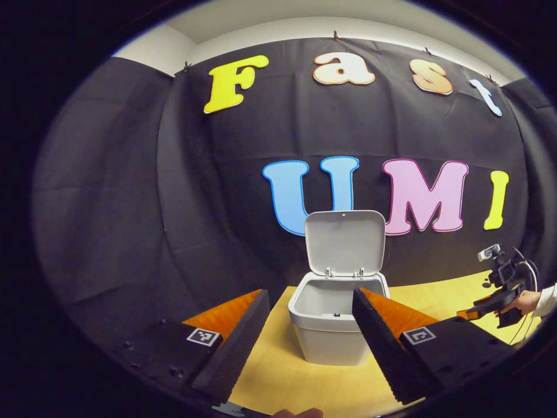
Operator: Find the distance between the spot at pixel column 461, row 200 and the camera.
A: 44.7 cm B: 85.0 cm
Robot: A
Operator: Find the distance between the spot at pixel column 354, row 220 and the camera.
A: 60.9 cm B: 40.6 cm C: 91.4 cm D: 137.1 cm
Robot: B
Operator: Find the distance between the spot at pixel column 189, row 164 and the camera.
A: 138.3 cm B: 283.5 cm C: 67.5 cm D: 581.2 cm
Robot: C
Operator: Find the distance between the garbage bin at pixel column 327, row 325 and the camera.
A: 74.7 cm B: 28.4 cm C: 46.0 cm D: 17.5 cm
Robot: B
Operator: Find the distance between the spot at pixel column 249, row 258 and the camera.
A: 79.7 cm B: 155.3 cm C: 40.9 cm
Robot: A
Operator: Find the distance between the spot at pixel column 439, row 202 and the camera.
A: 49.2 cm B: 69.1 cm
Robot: A
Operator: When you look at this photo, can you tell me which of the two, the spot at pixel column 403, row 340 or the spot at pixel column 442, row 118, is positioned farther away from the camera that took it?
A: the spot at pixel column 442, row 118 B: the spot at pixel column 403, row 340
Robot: A
